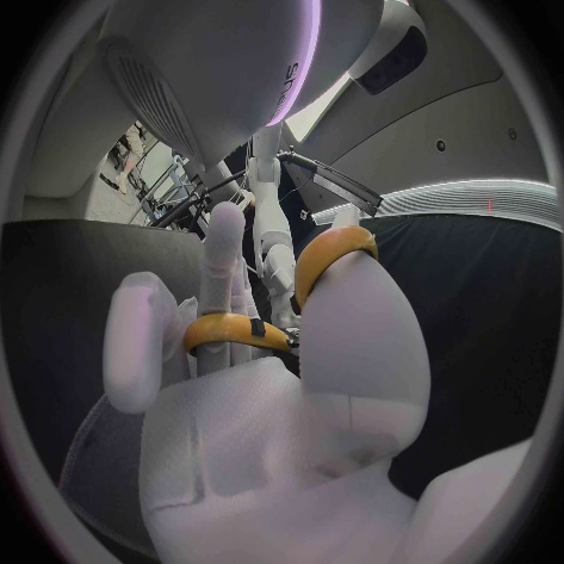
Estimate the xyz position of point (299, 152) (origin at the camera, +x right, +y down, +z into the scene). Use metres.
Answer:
(0.260, -1.475, 1.987)

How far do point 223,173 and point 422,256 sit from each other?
170.3 cm

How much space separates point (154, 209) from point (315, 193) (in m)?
2.159

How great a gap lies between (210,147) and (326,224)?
2.556 meters

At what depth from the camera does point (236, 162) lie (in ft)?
7.655

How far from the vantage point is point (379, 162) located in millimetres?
1219

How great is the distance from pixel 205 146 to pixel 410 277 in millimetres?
1290

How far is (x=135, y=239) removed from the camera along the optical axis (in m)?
0.206

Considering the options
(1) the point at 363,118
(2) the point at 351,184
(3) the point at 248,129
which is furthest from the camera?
(1) the point at 363,118

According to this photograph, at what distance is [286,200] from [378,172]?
5.475 feet

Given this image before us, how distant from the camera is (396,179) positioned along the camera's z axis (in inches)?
46.27

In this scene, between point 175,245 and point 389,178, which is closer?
point 175,245

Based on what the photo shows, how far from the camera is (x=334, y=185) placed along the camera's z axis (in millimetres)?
735

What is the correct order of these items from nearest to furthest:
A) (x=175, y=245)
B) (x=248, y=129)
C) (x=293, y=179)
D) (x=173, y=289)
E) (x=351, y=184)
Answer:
(x=248, y=129) < (x=173, y=289) < (x=175, y=245) < (x=351, y=184) < (x=293, y=179)

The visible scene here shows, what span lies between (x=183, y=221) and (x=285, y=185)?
5.800 feet

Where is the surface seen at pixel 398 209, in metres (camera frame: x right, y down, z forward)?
(1.224, -0.607, 1.359)

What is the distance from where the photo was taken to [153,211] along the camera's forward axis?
3.194 feet

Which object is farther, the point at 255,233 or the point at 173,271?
the point at 255,233

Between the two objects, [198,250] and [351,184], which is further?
[351,184]

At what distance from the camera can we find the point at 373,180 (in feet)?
4.583

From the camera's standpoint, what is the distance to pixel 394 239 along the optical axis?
1.285 m

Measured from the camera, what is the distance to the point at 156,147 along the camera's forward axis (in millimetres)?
1819

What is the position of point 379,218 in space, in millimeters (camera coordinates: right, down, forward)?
(1149, -592, 1631)
